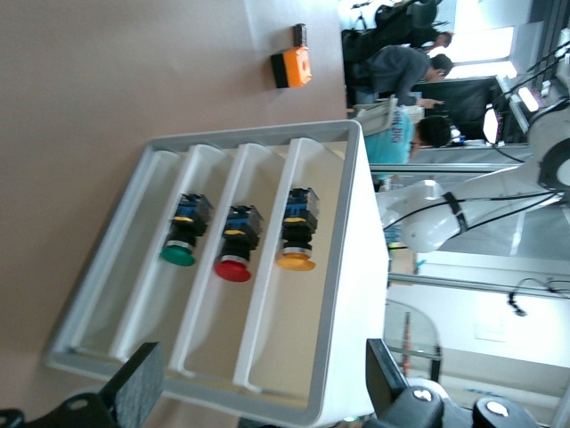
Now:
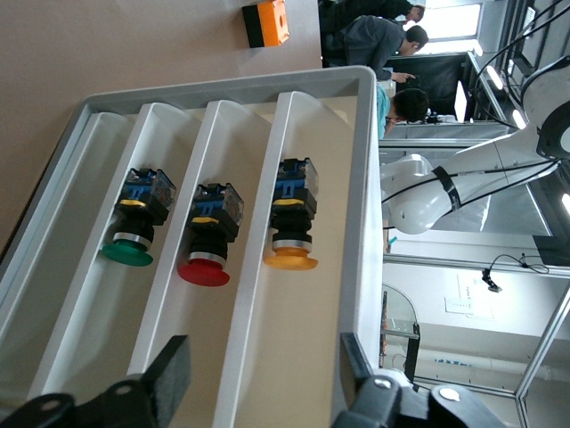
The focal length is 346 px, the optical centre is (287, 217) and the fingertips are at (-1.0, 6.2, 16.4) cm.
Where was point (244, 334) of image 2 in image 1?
[257, 316]
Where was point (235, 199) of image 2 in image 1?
[257, 217]
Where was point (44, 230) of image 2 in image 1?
[117, 238]
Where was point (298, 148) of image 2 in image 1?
[306, 179]
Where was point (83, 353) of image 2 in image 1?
[145, 327]
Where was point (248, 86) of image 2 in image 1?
[269, 134]
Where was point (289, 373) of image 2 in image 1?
[289, 343]
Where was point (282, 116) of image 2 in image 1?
[293, 156]
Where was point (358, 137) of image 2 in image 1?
[344, 177]
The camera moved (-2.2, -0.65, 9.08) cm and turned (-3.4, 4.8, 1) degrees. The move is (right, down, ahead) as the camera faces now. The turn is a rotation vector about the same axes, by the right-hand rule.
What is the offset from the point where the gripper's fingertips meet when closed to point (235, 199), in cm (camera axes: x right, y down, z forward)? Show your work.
Same point in image 1: (257, 217)
Lens distortion: small
Without the rotation = (257, 217) rotated by (3.4, -4.8, -1) degrees = (227, 197)
Parallax in x = 227 − 235 = -8 px, too small to triangulate
Depth by eye ≈ 28.3 cm
Right of the camera = (x − centre x) × depth / focal length = (235 − 287) × 28.3 / 346 = -4.3 cm
Down from the camera = (y − centre y) × depth / focal length = (199 − 217) × 28.3 / 346 = -1.5 cm
From the fingertips = (right, down, depth) − fingertips = (-4.3, -1.5, 28.3) − (-1.0, 6.2, 16.4) = (-3.3, -7.7, 11.9) cm
Is that point where the fingertips would close? no
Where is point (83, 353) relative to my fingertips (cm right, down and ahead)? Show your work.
Same point in image 1: (145, 327)
Lens distortion: small
Without the rotation = (145, 327) rotated by (3.4, -4.8, -1) degrees = (115, 311)
Parallax in y = 311 − 353 = -42 px
Pixels from centre = 311 − 217 = 94 px
Depth = (focal length × move down − pixels from centre × move ahead) / parallax = (346 × (-0.65) − 94 × 9.08) / (-42) = (-224.9 − 853.52) / (-42) = -1078.42 / (-42) = 25.7 cm
Right of the camera ≈ -15.4 cm
Down from the camera ≈ 10.2 cm
From the fingertips = (right, down, depth) − fingertips = (-15.4, 10.2, 25.7) − (-1.0, 6.2, 16.4) = (-14.4, 4.0, 9.3) cm
Is that point where the fingertips would close? no
